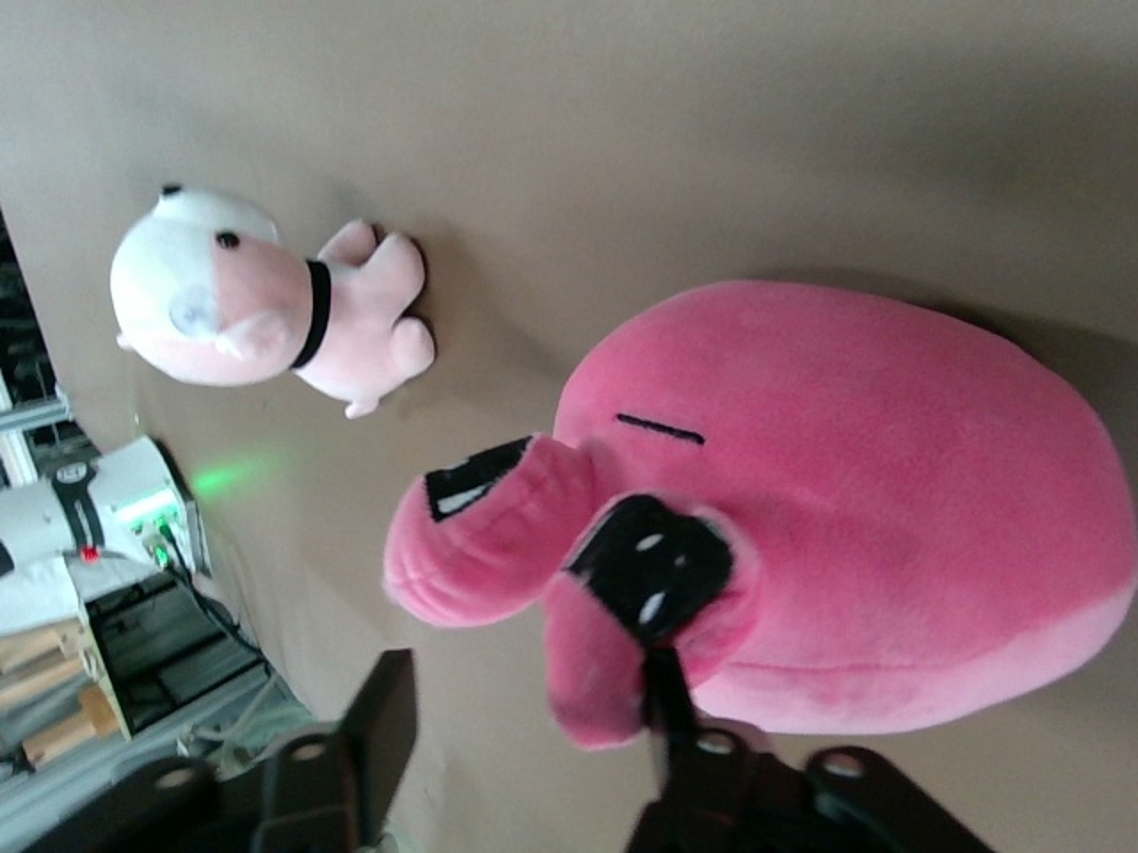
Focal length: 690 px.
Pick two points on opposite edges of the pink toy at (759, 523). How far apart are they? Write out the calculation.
Real size ≈ 14.4 cm
Opposite edges: (747, 283), (770, 728)
Size in pixels = √((770 − 747)² + (728 − 283)²) = 446 px
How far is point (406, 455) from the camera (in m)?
0.555
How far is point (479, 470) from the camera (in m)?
0.200
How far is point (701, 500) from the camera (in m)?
0.190
